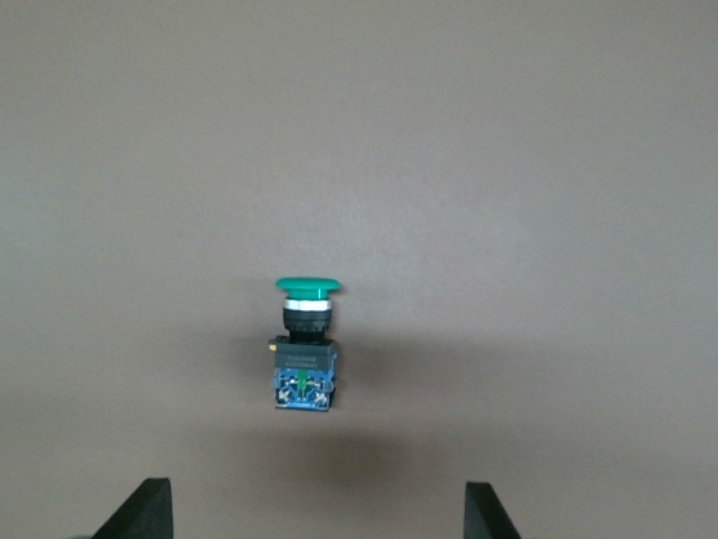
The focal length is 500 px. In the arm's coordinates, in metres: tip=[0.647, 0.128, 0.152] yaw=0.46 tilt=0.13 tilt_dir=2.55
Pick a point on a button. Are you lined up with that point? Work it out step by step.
Button: pixel (304, 341)
Where the gripper would land: (352, 405)
Gap right in the image ≈ -0.027 m
Gap up in the image ≈ 0.042 m
Image right, in the arm's axes = (cos(yaw), sin(yaw)) = (cos(0.46), sin(0.46)) = (0.896, 0.444)
Image up, in the arm's axes = (-sin(yaw), cos(yaw)) = (-0.444, 0.896)
Move = gap right × image right + gap up × image up = -0.027 × (0.896, 0.444) + 0.042 × (-0.444, 0.896) = (-0.043, 0.026) m
New position = tip + move = (0.647, 0.128) + (-0.043, 0.026) = (0.604, 0.154) m
Distance to move = √((-0.043)² + 0.026²) = 0.050 m
Lined up (within 0.02 m)? 0.050 ≥ 0.02, so no
